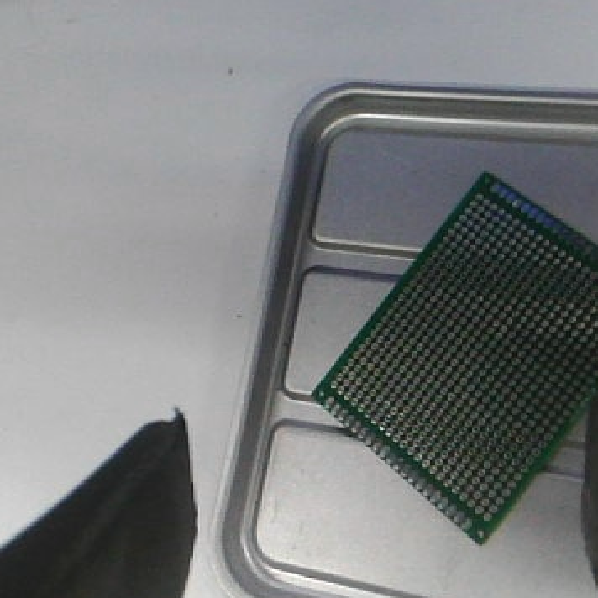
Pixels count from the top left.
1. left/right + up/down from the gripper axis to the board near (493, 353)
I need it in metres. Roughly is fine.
0.03 m right, then 0.03 m down
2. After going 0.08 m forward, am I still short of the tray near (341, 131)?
yes
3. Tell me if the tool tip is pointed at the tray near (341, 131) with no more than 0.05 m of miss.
yes
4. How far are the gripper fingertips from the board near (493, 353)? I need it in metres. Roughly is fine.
roughly 0.11 m
